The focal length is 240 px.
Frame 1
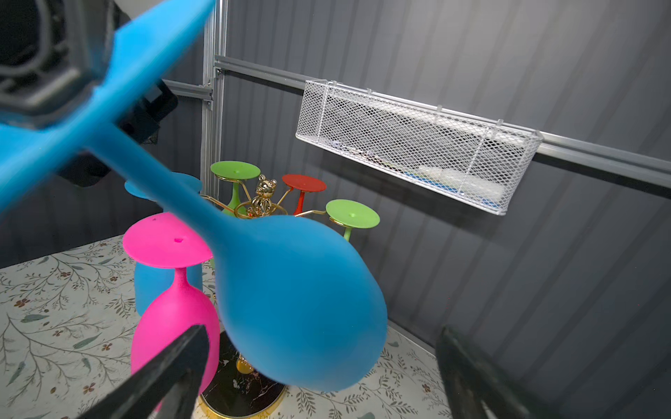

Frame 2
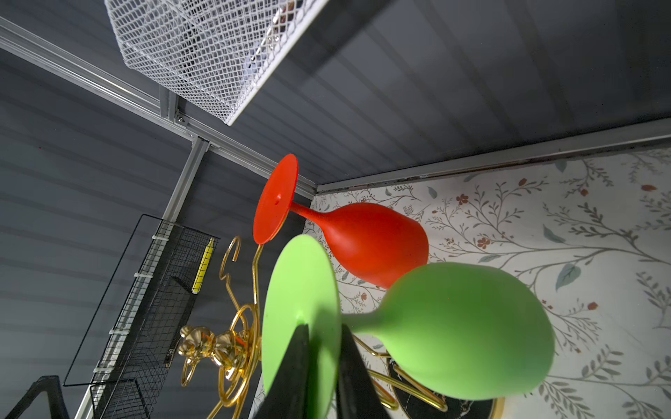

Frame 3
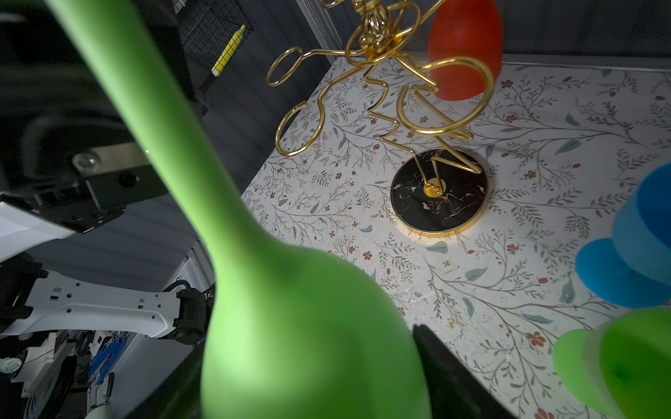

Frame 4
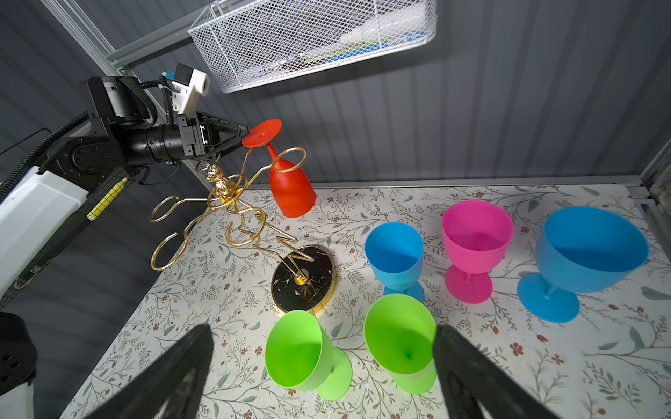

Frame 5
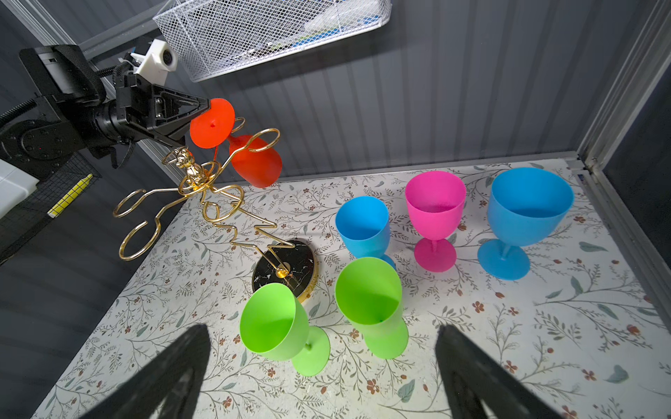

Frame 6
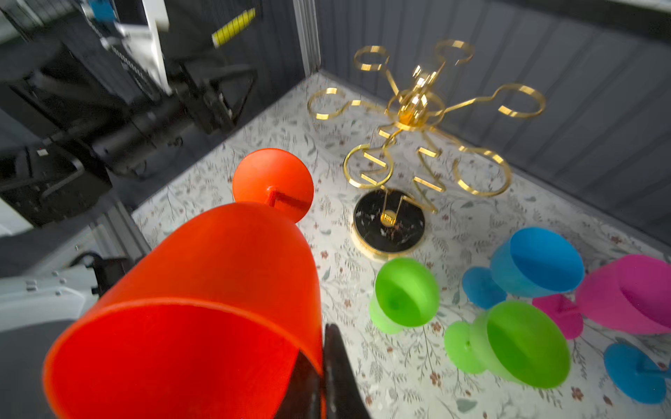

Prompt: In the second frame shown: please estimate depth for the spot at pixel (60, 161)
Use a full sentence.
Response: The spot at pixel (60, 161) lies at roughly 520 mm from the camera.

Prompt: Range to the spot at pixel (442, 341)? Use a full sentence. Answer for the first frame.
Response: The spot at pixel (442, 341) sits 91 mm from the camera.

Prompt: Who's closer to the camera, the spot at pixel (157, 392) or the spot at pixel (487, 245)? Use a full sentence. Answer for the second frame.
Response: In the comparison between the spot at pixel (157, 392) and the spot at pixel (487, 245), the closer to the camera is the spot at pixel (487, 245).

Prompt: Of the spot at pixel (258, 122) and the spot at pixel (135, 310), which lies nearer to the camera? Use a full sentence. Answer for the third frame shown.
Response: For the spot at pixel (258, 122) versus the spot at pixel (135, 310), closer to the camera is the spot at pixel (135, 310).

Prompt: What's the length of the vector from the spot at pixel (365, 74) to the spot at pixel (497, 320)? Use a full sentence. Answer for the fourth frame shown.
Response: distance from the spot at pixel (365, 74) to the spot at pixel (497, 320) is roughly 487 mm

